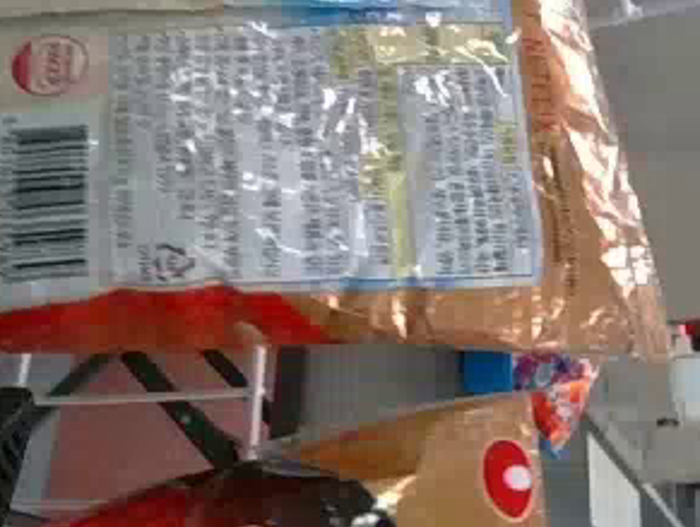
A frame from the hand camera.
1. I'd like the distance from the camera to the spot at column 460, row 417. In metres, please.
0.194 m from the camera.
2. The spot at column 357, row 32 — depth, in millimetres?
Depth: 202 mm.
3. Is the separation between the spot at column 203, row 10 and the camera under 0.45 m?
Yes.
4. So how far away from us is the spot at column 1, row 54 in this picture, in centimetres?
It's about 19.6 cm away.
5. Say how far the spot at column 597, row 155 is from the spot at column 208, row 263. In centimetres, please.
Just about 8.9 cm.
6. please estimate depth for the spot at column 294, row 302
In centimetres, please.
It's 18.7 cm away.
